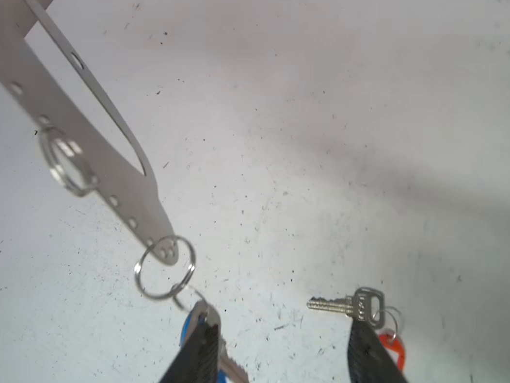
Do I correct left or right to get aligned with the red-tag key seen at (357, 304)? Answer in a sentence.

It's right for the red-tag key seen at (357, 304).

In the direction the gripper is pointing, how far off is the red-tag key seen at (357, 304)? Tell me briefly.

9.6cm.

